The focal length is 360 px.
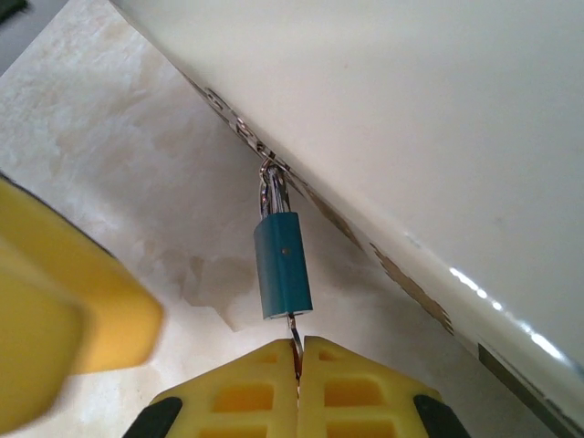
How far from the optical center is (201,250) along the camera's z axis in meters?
0.17

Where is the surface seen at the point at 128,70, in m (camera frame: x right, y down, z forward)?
(-0.139, -0.129, 0.301)

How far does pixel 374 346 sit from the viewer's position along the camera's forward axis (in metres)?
0.12

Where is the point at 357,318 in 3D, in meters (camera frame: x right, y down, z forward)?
(0.022, 0.033, 0.123)

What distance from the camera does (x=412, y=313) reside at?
0.12m

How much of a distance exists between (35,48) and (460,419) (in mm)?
597

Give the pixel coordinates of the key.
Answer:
(294, 335)

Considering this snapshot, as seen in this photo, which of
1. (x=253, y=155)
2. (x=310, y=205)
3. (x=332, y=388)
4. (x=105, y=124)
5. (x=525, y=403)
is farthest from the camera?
(x=105, y=124)

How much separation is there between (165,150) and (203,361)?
0.444 feet

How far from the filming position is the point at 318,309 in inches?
5.14

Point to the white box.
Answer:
(411, 110)

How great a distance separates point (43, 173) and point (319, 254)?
0.26 m

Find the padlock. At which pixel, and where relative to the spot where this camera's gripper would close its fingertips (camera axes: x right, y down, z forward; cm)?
(282, 265), offset (-0.3, -2.5, -0.7)

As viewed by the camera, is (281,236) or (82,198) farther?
(82,198)

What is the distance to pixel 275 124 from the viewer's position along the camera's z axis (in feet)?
0.22

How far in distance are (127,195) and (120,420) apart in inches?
4.89

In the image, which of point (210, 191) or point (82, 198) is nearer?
point (210, 191)

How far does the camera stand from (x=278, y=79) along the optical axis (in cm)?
6.8

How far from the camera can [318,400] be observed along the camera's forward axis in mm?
63

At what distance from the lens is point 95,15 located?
0.41 metres
